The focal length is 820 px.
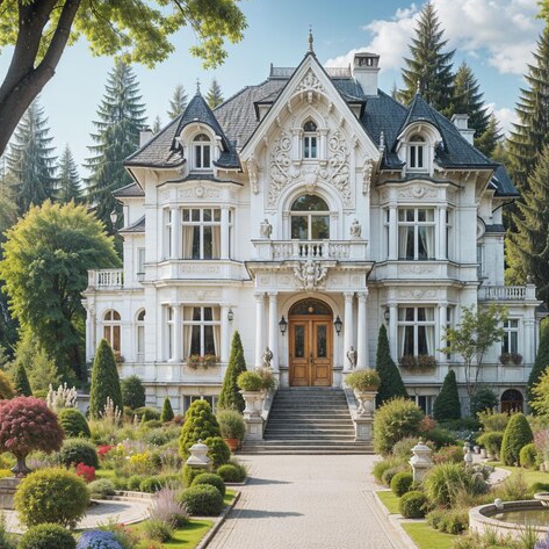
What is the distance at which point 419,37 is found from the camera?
63.6 m

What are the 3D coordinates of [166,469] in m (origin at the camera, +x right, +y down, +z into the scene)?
(-2.71, 4.90, 20.52)

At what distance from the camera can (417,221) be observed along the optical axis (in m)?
34.2

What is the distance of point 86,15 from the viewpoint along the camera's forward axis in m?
20.5

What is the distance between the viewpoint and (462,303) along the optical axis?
1371 inches

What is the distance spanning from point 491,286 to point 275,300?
1048 centimetres

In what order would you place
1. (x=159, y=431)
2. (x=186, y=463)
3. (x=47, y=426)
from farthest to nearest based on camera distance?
(x=159, y=431) → (x=186, y=463) → (x=47, y=426)

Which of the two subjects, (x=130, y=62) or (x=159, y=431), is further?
(x=159, y=431)

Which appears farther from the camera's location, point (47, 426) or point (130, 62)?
point (130, 62)

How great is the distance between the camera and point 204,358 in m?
34.0

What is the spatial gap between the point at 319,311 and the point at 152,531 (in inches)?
851

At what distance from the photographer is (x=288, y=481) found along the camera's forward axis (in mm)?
20938

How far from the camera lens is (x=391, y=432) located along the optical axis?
24077 mm

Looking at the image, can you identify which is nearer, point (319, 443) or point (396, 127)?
point (319, 443)

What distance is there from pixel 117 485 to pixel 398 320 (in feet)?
57.7

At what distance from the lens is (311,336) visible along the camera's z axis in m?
34.2

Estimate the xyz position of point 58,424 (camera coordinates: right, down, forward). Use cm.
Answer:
(-430, 299, 1641)

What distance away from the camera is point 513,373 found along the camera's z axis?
34964 mm

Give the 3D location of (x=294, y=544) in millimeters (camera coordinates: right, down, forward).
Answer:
(322, 4438, 13277)

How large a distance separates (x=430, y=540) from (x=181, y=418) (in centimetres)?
1849

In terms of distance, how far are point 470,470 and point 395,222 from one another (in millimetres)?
19340

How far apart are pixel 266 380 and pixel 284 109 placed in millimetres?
11709

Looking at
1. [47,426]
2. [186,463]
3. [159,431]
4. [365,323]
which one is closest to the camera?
[47,426]
